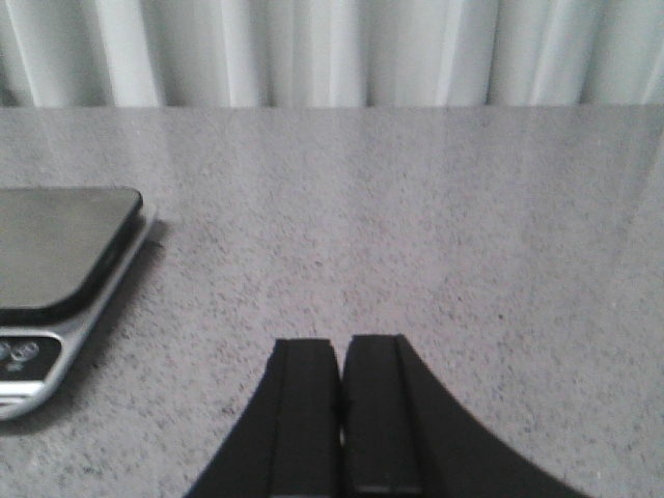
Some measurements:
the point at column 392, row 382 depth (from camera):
94 millimeters
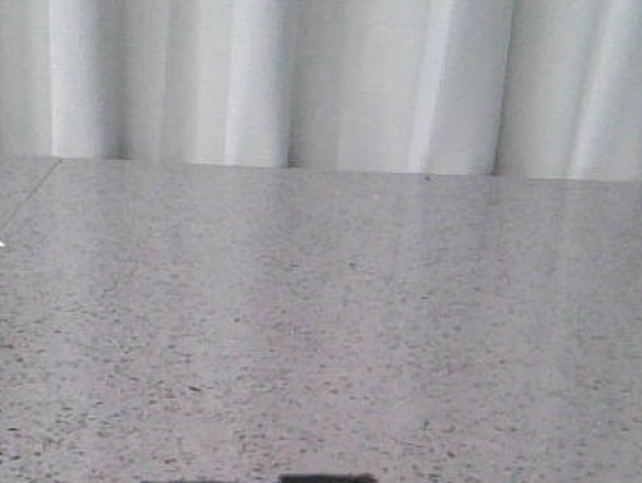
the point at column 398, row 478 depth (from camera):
307 millimeters
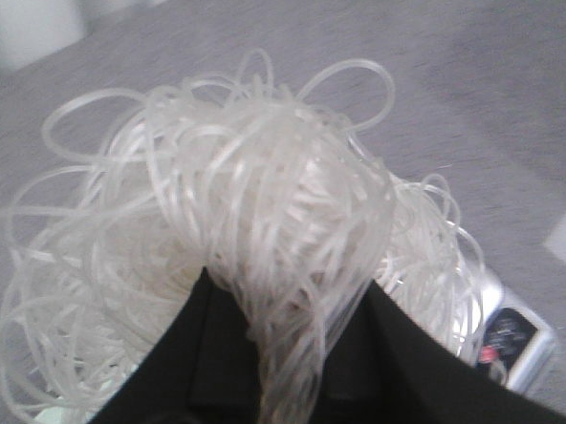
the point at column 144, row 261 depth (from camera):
143 millimeters
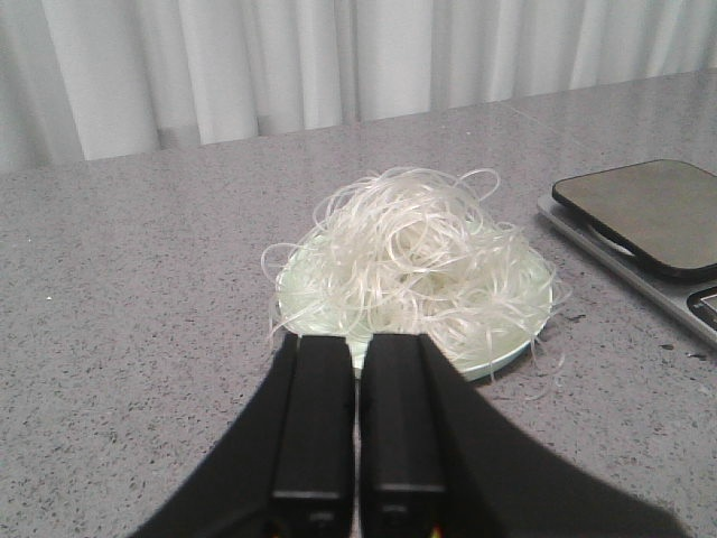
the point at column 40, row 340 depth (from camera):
371 millimeters
